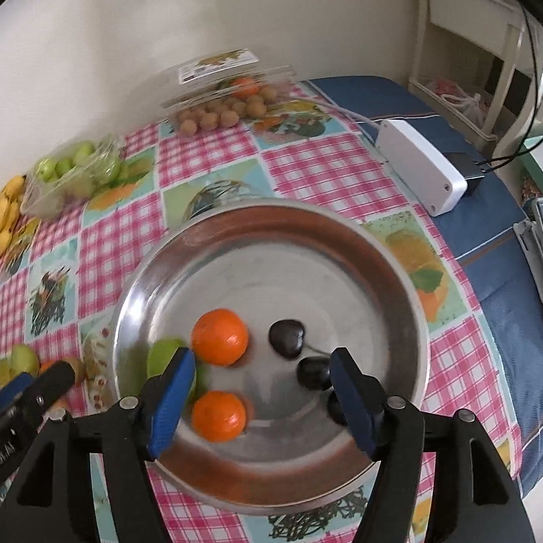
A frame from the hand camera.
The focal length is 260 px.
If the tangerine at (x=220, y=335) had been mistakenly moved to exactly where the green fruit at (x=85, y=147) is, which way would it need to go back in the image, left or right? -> right
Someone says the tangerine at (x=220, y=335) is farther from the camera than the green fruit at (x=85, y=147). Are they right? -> no
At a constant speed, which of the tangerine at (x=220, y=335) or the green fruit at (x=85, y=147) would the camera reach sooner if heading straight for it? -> the tangerine
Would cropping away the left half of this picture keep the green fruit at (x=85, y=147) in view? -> no
